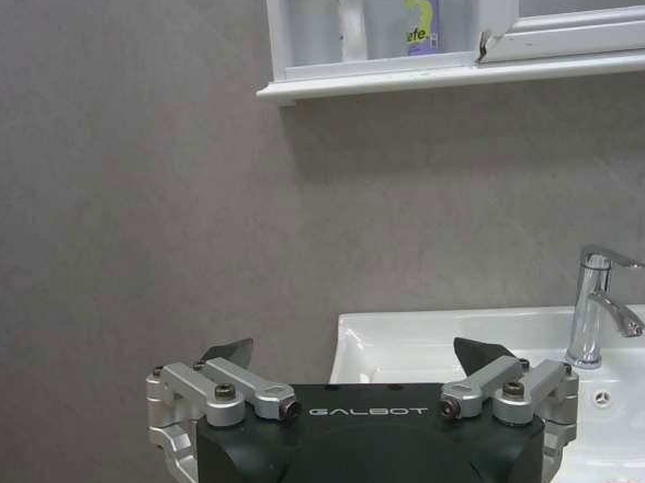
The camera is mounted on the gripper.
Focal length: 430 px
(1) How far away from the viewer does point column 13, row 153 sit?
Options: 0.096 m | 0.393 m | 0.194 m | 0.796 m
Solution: 0.796 m
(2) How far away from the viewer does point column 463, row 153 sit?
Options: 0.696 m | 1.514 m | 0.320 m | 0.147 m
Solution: 0.696 m
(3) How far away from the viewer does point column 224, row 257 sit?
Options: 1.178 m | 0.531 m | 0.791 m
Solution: 0.791 m
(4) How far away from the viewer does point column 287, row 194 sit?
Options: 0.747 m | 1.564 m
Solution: 0.747 m
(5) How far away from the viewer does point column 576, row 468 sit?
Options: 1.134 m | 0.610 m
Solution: 0.610 m
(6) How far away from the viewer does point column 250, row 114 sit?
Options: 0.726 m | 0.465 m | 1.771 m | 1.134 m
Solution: 0.726 m
